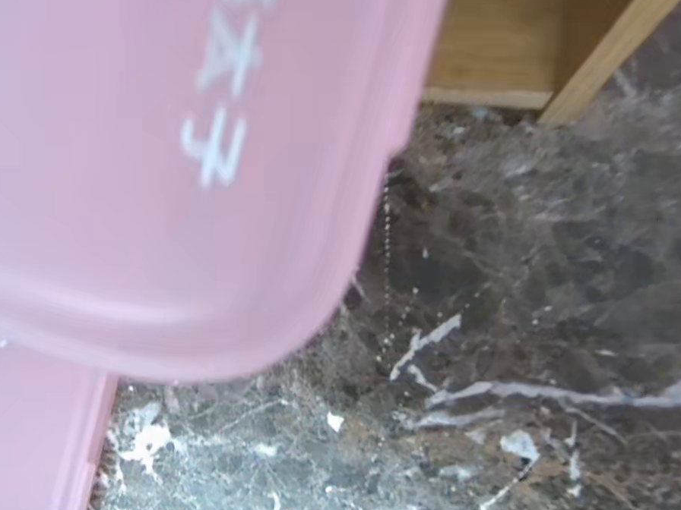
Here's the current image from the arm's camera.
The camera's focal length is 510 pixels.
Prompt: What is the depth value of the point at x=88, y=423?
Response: 210 mm

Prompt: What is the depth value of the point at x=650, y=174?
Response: 240 mm

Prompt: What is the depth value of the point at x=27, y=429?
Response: 208 mm

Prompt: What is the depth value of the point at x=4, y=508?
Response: 204 mm

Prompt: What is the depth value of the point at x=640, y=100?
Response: 245 mm

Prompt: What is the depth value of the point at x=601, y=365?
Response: 229 mm

